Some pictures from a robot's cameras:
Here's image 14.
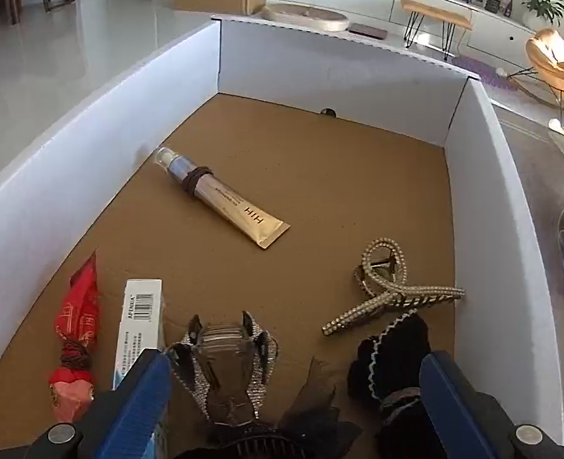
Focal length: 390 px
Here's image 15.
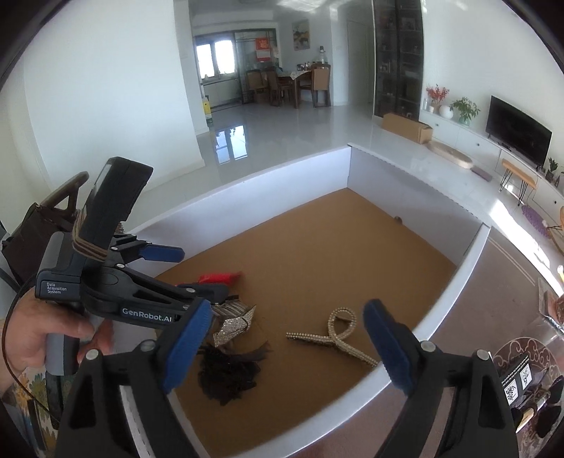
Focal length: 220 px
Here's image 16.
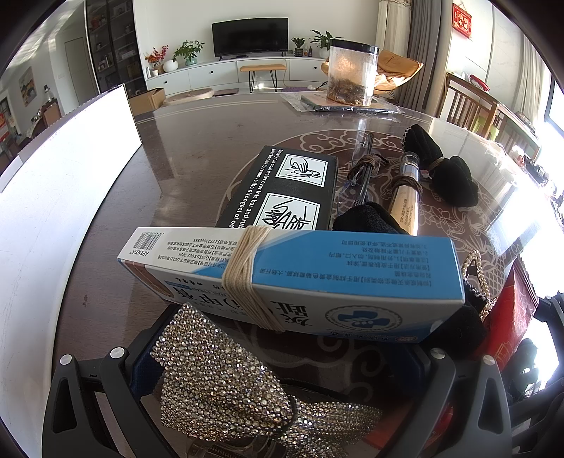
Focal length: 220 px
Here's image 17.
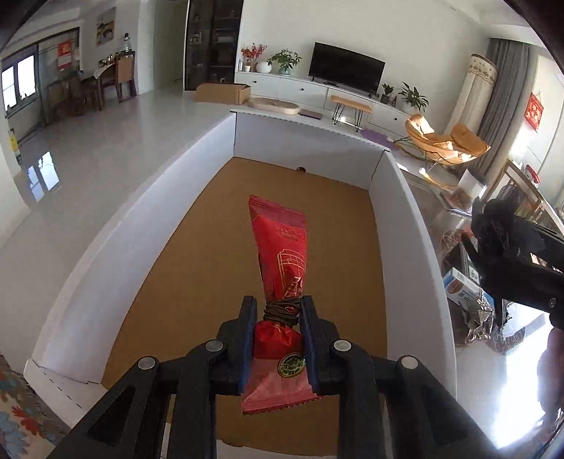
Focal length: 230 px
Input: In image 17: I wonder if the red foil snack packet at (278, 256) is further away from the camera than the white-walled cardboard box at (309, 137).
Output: No
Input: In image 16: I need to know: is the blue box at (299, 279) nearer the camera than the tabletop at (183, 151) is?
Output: Yes
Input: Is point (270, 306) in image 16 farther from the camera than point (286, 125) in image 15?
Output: No
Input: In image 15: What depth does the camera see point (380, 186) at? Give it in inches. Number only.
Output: 14.6
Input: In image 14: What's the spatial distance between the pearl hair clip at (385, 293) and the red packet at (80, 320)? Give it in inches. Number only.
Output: 7.1
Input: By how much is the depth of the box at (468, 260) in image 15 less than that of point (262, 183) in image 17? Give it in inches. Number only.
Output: 7.6
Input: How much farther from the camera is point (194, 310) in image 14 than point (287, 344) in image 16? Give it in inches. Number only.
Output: 5.1
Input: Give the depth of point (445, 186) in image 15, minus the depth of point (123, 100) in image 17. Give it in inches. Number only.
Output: -47.5
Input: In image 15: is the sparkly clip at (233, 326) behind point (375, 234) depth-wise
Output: No
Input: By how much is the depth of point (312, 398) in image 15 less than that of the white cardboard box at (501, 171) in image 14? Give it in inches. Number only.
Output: 1.9
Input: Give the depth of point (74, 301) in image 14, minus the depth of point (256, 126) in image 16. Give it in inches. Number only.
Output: -2.6
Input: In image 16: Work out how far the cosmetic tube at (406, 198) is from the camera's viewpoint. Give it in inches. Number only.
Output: 5.9
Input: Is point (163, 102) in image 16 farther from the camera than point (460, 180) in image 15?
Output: Yes
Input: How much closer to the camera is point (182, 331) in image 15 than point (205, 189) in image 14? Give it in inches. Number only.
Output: 8.3
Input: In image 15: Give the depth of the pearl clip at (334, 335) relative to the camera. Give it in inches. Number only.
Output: 8.4
